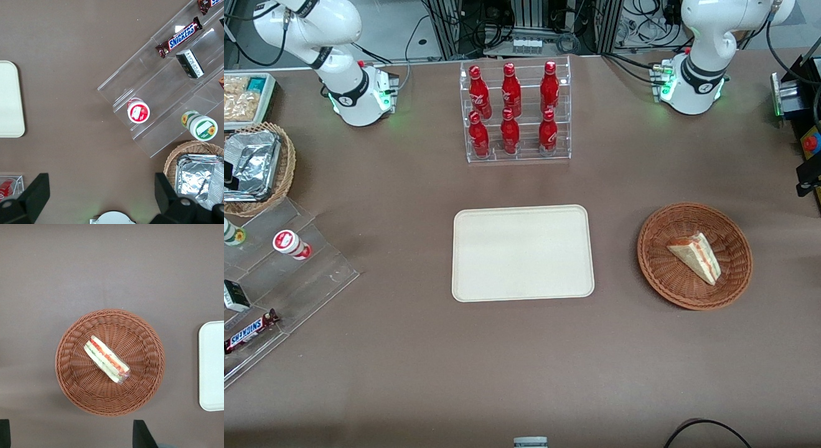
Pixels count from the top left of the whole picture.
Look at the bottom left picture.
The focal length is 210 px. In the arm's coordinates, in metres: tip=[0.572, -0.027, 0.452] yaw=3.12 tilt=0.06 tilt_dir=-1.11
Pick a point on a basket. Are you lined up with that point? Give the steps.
Basket: at (71, 380)
Spot straight below the gripper: (87, 357)
Offset right in the image ≈ -0.048 m
Offset up in the image ≈ -0.066 m
Image right, in the arm's axes = (cos(yaw), sin(yaw)) = (cos(3.12), sin(3.12)) = (-1.000, 0.022)
Image up, in the arm's axes = (-sin(yaw), cos(yaw)) = (-0.022, -1.000)
Move = offset right × image right + offset up × image up = -0.048 × (-1.000, 0.022) + (-0.066) × (-0.022, -1.000) = (0.049, 0.065) m
Goal = tip + move = (0.572, -0.027) + (0.049, 0.065) = (0.621, 0.038) m
Length of the move = √(0.049² + 0.065²) = 0.081 m
Lined up (within 0.02 m)? 0.081 ≥ 0.02, so no
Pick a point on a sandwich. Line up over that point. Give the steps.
Sandwich: at (106, 359)
Spot straight below the gripper: (87, 357)
Offset right in the image ≈ 0.048 m
Offset up in the image ≈ 0.002 m
Image right, in the arm's axes = (cos(yaw), sin(yaw)) = (cos(3.12), sin(3.12)) = (-1.000, 0.022)
Image up, in the arm's axes = (-sin(yaw), cos(yaw)) = (-0.022, -1.000)
Move = offset right × image right + offset up × image up = 0.048 × (-1.000, 0.022) + 0.002 × (-0.022, -1.000) = (-0.048, -0.001) m
Goal = tip + move = (0.572, -0.027) + (-0.048, -0.001) = (0.524, -0.028) m
Length of the move = √((-0.048)² + (-0.001)²) = 0.048 m
Lined up before moving (within 0.02 m)? 0.048 ≥ 0.02, so no
